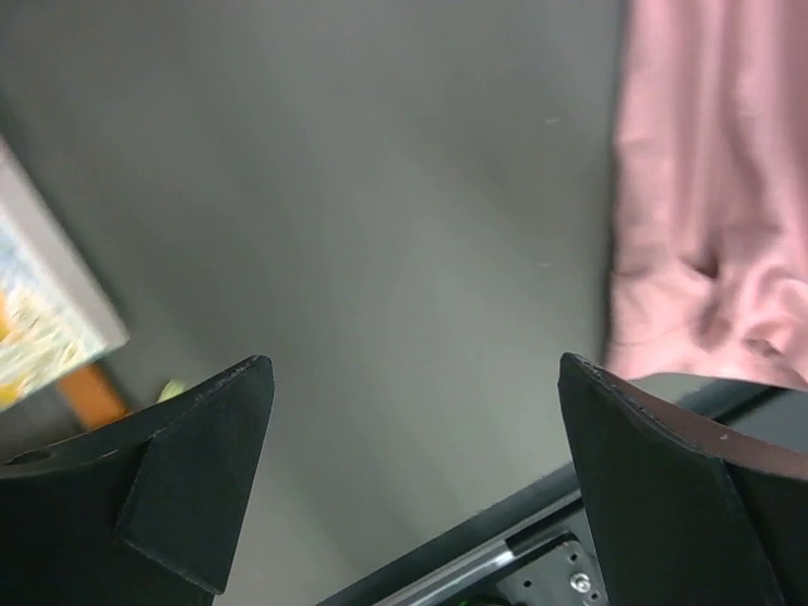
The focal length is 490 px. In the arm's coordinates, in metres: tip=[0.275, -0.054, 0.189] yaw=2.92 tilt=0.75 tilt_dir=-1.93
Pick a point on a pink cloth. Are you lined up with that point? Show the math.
Pink cloth: pixel (711, 277)
Where the gripper would land if it went straight down: (383, 297)
Offset right in the image ≈ 0.217 m
Offset up in the image ≈ 0.012 m
Image right, in the arm's axes = (cos(yaw), sin(yaw)) = (cos(2.92), sin(2.92)) = (-0.976, 0.220)
Image up, in the arm's axes = (-sin(yaw), cos(yaw)) = (-0.220, -0.976)
Move = offset right · image right + offset up · image up = 0.217 · (-0.976, 0.220) + 0.012 · (-0.220, -0.976) = (-0.214, 0.036) m
Goal = tip + move = (0.275, -0.054) + (-0.214, 0.036) = (0.061, -0.018) m
Distance to move = √((-0.214)² + 0.036²) = 0.217 m
Lined up (within 0.02 m)? 0.217 ≥ 0.02, so no
